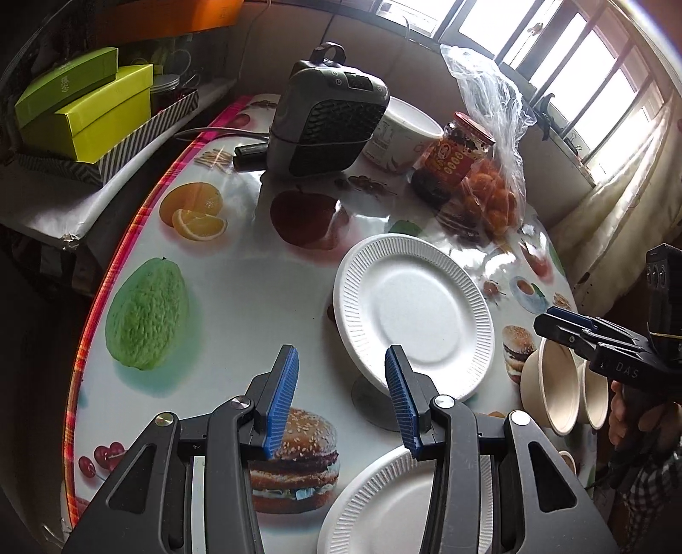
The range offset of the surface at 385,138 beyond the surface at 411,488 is 156 mm.
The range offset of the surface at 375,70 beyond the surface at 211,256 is 205 mm.
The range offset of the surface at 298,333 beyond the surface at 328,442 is 34 mm.
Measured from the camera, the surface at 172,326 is 165 mm away.
